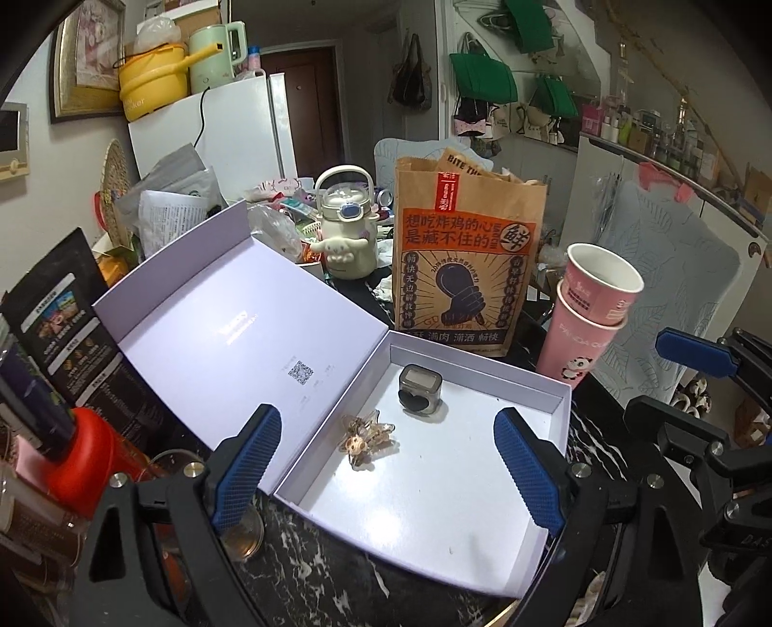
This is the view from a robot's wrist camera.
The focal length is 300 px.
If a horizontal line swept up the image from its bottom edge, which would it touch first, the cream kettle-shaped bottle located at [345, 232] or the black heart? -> The black heart
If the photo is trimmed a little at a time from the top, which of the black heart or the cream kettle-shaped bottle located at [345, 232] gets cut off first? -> The cream kettle-shaped bottle
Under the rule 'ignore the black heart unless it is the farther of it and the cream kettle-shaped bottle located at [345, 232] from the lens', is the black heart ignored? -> Yes
